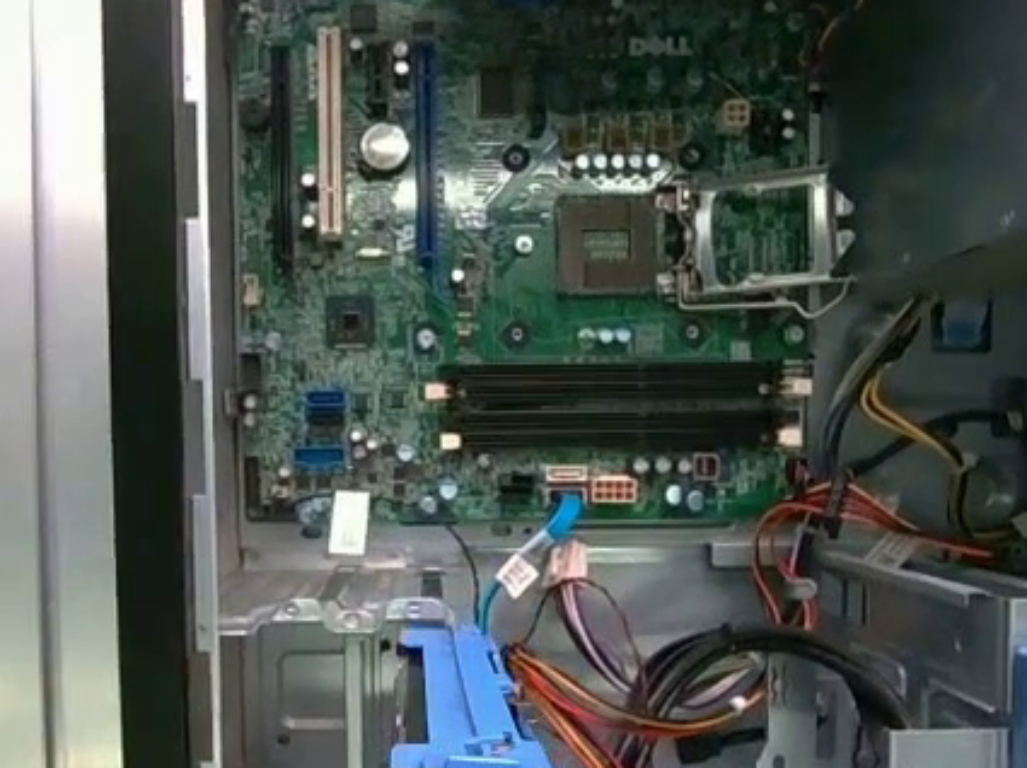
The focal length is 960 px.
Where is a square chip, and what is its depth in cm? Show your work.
Location: (607, 233)
Opposite edges: (556, 245), (656, 245)
Apparent size = 656 - 556 = 100 px
True size: about 4.2 cm
Depth = focal length * true size / apparent size = 960 * 4.2 / 100 = 40.3 cm
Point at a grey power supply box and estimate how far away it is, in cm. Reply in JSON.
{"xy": [999, 68], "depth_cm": 28.1}
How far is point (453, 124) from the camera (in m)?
0.404
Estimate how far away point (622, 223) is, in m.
0.403
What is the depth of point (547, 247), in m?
0.406
